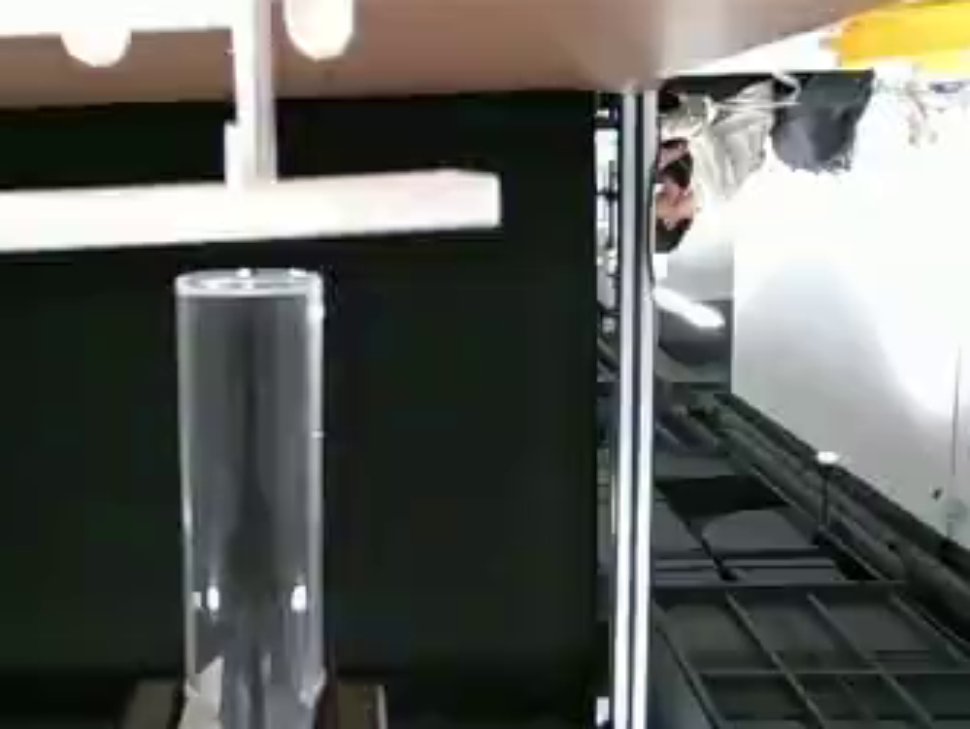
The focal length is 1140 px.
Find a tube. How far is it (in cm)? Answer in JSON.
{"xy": [249, 328], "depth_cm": 13.6}
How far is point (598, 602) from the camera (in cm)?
145.2
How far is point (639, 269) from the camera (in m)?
1.351
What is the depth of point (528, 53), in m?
0.911
